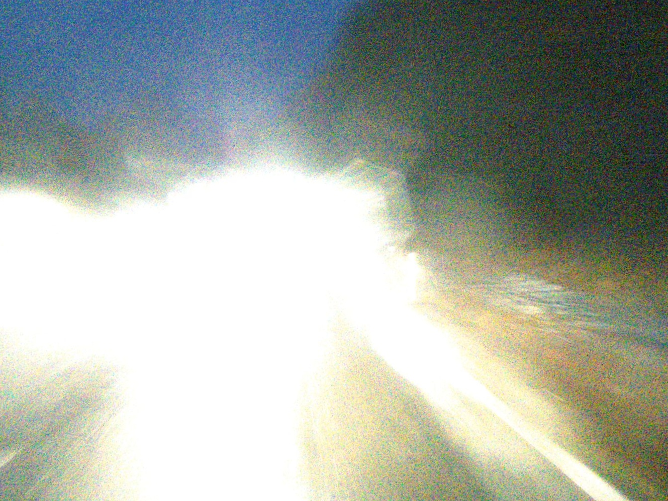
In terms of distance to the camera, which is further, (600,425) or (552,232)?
(552,232)

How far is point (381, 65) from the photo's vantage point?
1445 inches

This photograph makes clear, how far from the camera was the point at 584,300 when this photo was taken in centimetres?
1501

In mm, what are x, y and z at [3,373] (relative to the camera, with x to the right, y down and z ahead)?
(-3447, 1229, 8382)

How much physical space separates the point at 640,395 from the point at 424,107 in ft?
89.1

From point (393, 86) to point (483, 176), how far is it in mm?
6043

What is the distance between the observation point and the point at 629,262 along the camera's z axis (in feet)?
56.6

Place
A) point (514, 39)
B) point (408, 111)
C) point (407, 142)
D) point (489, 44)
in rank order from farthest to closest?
point (407, 142) → point (408, 111) → point (489, 44) → point (514, 39)

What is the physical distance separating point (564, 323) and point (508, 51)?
13360mm

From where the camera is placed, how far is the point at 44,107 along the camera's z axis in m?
71.9

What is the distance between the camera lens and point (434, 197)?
37612 millimetres

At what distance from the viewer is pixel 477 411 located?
7100 millimetres

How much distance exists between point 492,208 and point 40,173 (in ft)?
187

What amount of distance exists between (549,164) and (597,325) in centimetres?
1361

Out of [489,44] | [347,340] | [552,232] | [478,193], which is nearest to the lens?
[347,340]

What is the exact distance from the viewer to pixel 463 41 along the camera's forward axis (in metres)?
23.4

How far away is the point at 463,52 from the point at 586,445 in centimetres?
1912

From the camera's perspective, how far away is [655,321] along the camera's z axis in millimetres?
11684

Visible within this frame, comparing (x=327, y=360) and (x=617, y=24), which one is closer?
(x=327, y=360)

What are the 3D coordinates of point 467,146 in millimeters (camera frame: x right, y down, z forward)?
(5807, -4336, 35641)

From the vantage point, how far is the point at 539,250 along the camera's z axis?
22129 mm

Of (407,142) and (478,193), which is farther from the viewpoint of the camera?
(407,142)

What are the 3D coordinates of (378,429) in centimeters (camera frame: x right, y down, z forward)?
(35, 137, 659)
